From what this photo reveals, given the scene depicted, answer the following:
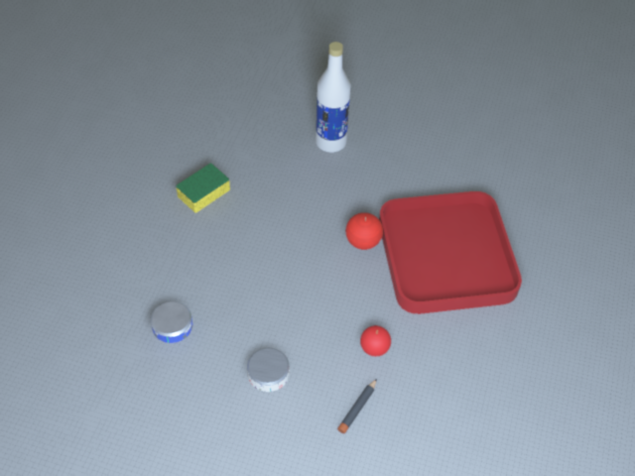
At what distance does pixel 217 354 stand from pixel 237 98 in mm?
741

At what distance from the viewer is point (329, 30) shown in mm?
2499

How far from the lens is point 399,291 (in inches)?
76.66

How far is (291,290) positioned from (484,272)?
428mm

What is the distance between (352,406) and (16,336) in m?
0.709

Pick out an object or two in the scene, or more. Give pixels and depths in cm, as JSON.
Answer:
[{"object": "bottle", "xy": [332, 103], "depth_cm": 210.1}]

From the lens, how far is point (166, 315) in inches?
74.80

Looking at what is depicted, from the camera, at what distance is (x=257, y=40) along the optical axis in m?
2.467

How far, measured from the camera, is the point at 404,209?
2.125 meters

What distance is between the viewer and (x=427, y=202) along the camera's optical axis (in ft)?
6.944

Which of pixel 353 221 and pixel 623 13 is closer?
pixel 353 221

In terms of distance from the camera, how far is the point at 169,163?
2.197 meters

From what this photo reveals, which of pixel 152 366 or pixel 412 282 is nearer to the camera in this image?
pixel 152 366

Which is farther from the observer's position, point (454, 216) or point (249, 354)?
point (454, 216)

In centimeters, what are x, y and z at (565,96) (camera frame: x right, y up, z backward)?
(63.7, 36.4, -236.7)

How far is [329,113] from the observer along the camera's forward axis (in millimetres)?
2127

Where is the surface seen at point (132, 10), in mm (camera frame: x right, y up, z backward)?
(-508, 626, -2528)

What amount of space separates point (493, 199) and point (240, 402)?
746mm
